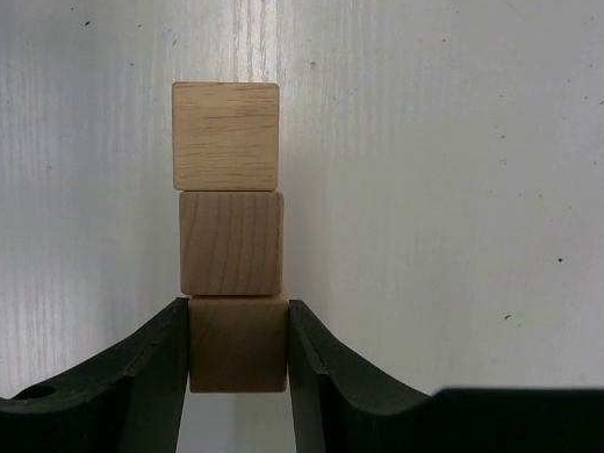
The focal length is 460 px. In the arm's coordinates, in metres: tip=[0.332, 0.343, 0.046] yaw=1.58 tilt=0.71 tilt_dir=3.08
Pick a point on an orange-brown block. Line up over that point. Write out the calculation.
Orange-brown block: pixel (239, 332)
Spot straight below the gripper: (238, 309)
Offset right in the image ≈ 0.000 m
Offset up in the image ≈ -0.003 m
Image right, in the arm's axes = (cos(yaw), sin(yaw)) = (cos(1.58), sin(1.58)) = (-0.009, 1.000)
Image up, in the arm's axes = (-sin(yaw), cos(yaw)) = (-1.000, -0.009)
Move = offset right × image right + offset up × image up = 0.000 × (-0.009, 1.000) + (-0.003) × (-1.000, -0.009) = (0.003, 0.000) m
Target = tip + move = (0.332, 0.343) + (0.003, 0.000) = (0.335, 0.343) m
Distance to move = √(0.003² + 0.000²) = 0.003 m
Lined up before the move (within 0.02 m)? 0.003 < 0.02, so yes
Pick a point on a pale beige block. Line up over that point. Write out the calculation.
Pale beige block: pixel (224, 126)
Spot straight below the gripper: (238, 309)
Offset right in the image ≈ -0.003 m
Offset up in the image ≈ 0.056 m
Image right, in the arm's axes = (cos(yaw), sin(yaw)) = (cos(1.58), sin(1.58)) = (-0.009, 1.000)
Image up, in the arm's axes = (-sin(yaw), cos(yaw)) = (-1.000, -0.009)
Move = offset right × image right + offset up × image up = -0.003 × (-0.009, 1.000) + 0.056 × (-1.000, -0.009) = (-0.056, -0.004) m
Target = tip + move = (0.332, 0.343) + (-0.056, -0.004) = (0.276, 0.339) m
Distance to move = √((-0.056)² + (-0.004)²) = 0.056 m
Lined up before the move (within 0.02 m)? 0.056 ≥ 0.02, so no
